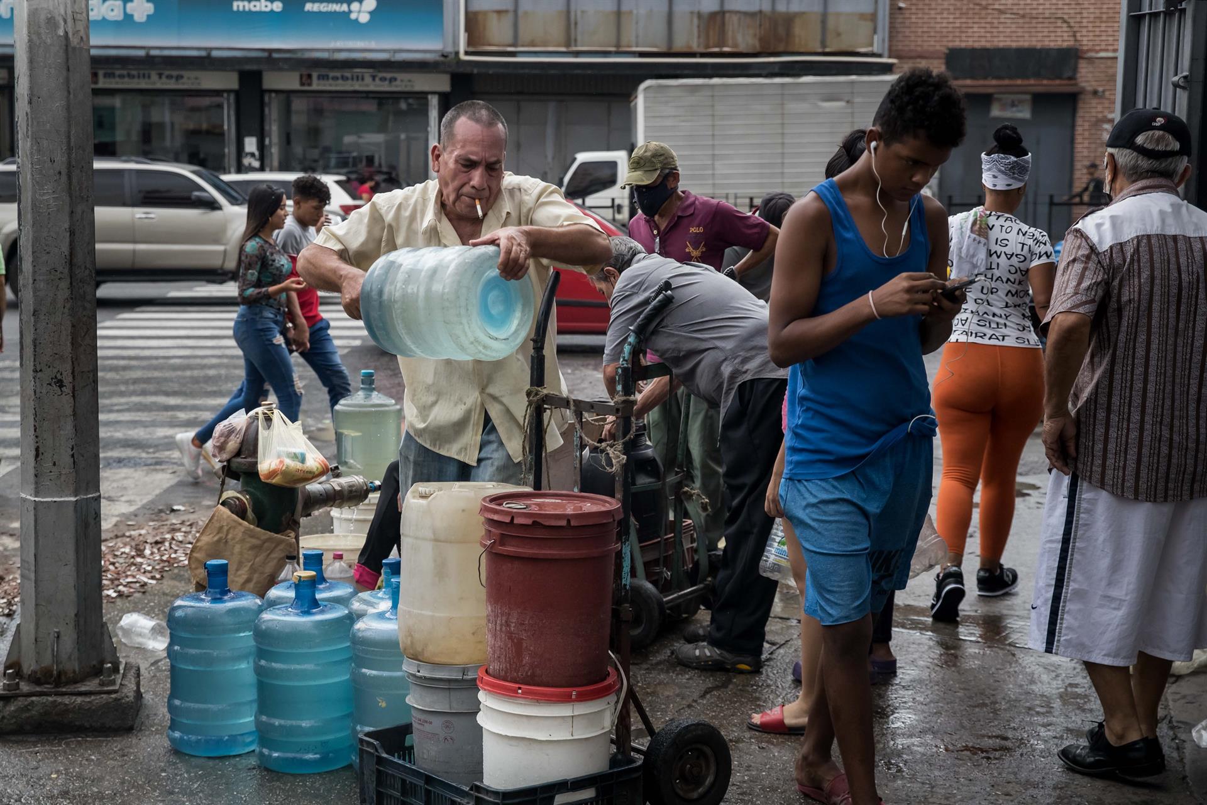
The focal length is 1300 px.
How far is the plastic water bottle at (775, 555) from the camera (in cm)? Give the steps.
Edge pixels: (775, 519), (786, 582)
True span ≈ 24.2 cm
Span in pixels = √((786 − 775)² + (582 − 519)²) = 64 px
Depth = focal length × true span ÷ span in pixels = 1300 × 24.2 ÷ 64 = 491.6 cm
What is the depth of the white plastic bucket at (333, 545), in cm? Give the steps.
Edge pixels: (299, 541), (364, 542)
True span ≈ 32.5 cm
Span in pixels = √((364 − 299)² + (542 − 541)²) = 65 px
Depth = focal length × true span ÷ span in pixels = 1300 × 32.5 ÷ 65 = 650.0 cm
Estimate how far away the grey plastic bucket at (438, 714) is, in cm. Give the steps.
Edge pixels: (443, 665), (446, 781)
True span ≈ 32.5 cm
Span in pixels = √((446 − 443)² + (781 − 665)²) = 116 px
Depth = focal length × true span ÷ span in pixels = 1300 × 32.5 ÷ 116 = 364.2 cm
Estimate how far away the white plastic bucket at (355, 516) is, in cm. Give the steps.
Edge pixels: (330, 511), (375, 511)
True span ≈ 23.1 cm
Span in pixels = 375 − 330 = 45 px
Depth = focal length × true span ÷ span in pixels = 1300 × 23.1 ÷ 45 = 667.3 cm
